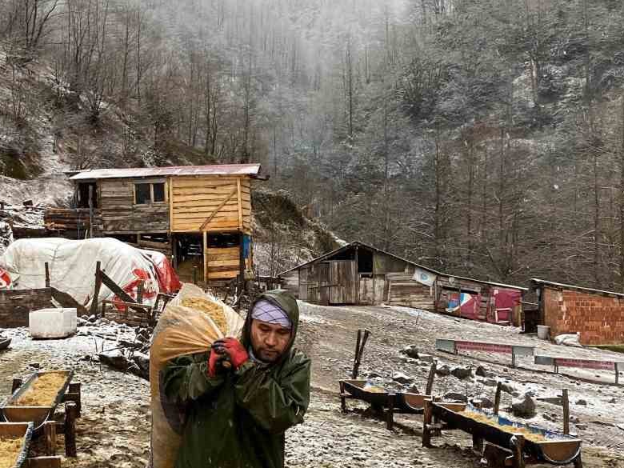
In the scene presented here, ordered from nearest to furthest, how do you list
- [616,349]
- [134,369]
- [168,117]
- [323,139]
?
[134,369], [616,349], [168,117], [323,139]

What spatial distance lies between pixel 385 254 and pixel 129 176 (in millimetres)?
14343

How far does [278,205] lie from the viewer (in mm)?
43988

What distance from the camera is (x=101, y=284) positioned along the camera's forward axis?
17.1 m

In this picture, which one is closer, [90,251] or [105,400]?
[105,400]

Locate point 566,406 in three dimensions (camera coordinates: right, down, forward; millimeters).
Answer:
(4226, 2986, 10598)

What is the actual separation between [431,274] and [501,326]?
14.0ft

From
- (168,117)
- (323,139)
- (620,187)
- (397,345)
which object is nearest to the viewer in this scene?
(397,345)

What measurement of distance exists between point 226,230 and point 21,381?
1989 cm

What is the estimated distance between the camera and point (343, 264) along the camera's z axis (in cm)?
3349

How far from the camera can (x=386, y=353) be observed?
18801mm

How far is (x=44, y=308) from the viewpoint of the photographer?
15728 mm

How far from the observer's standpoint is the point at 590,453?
31.2ft

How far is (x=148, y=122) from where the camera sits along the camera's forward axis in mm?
46051

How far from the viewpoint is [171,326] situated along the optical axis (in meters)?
3.07

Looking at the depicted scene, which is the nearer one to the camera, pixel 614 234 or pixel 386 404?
pixel 386 404

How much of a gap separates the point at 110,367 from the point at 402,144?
210ft

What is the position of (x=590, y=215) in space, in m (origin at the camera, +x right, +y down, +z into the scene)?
(17.50, -0.88, 41.99)

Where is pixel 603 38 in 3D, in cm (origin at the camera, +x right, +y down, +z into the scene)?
(2973, -1992, 7088)

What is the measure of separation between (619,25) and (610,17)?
7.63 ft

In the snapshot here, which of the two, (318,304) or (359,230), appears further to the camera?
(359,230)

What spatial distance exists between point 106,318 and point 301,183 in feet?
162

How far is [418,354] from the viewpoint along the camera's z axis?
19.2 meters
